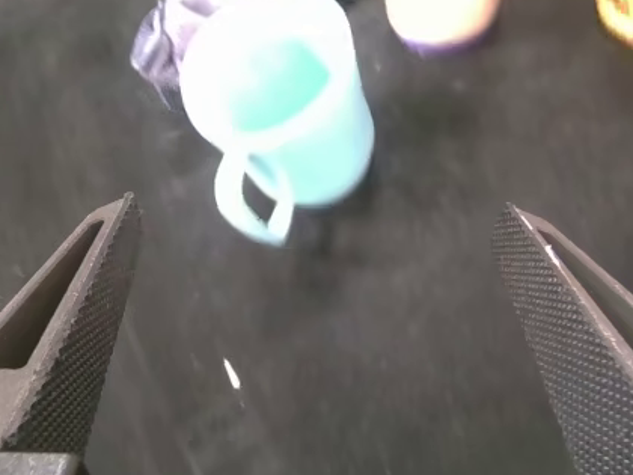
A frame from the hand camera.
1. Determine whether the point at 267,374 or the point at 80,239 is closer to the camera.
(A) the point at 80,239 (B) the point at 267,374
A
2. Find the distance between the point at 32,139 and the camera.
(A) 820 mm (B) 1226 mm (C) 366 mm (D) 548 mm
C
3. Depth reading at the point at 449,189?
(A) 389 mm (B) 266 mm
B
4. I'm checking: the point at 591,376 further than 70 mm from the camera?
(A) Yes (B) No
A
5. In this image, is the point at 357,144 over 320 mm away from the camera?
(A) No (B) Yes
A
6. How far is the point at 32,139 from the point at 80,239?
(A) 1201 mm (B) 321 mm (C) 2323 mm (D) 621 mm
B
